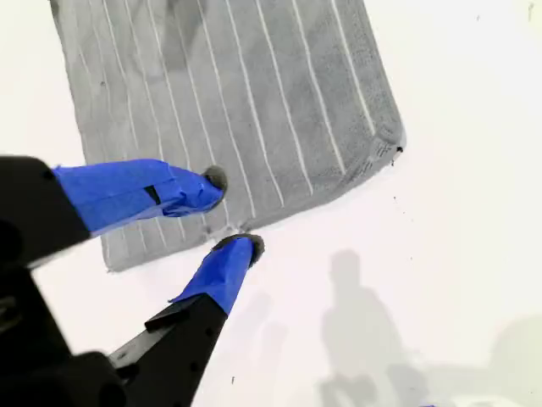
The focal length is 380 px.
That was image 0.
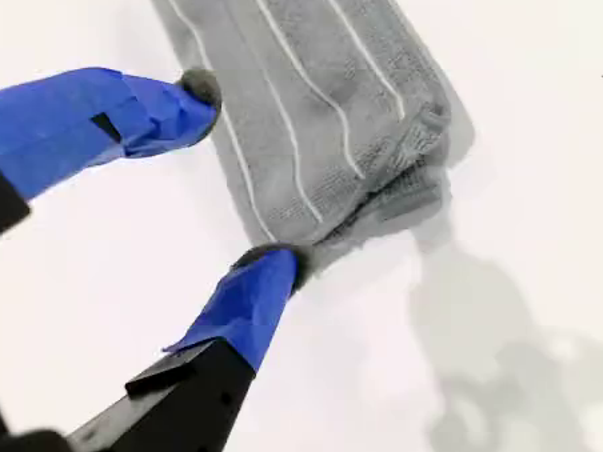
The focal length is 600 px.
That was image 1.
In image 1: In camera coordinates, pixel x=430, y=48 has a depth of 0.213 meters.
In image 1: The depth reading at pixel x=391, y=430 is 0.243 meters.
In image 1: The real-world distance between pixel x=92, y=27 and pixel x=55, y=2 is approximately 0.030 meters.
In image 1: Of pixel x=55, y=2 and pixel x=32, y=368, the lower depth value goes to pixel x=55, y=2.
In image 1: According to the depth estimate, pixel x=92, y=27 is 0.292 meters from the camera.
